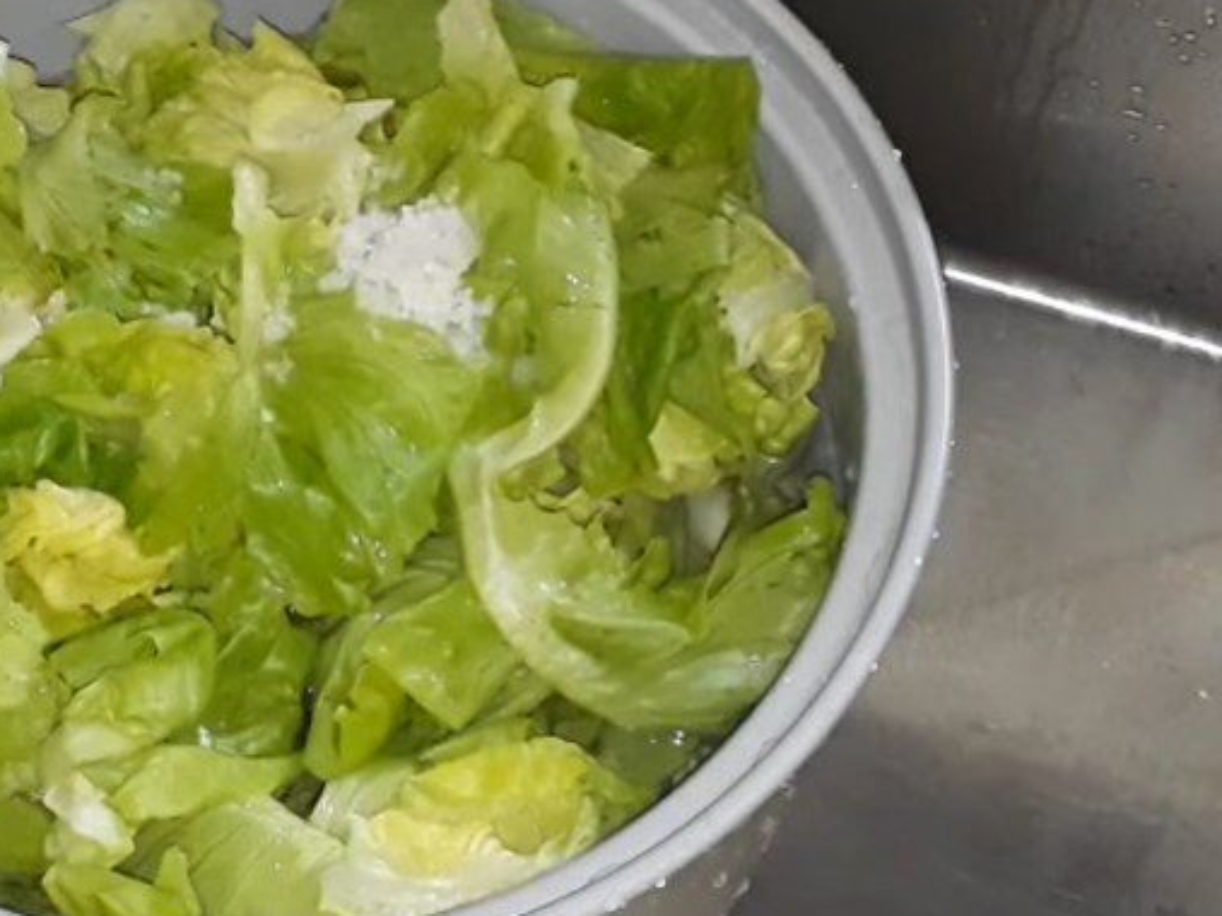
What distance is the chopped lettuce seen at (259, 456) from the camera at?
approx. 705 mm

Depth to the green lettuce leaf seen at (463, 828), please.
approx. 673 mm

